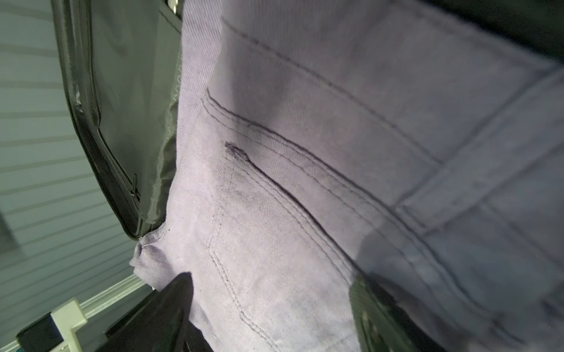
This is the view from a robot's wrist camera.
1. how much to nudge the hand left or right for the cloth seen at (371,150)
right: 4.1 centimeters
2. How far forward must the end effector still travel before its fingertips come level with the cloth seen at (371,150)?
roughly 1.2 centimeters
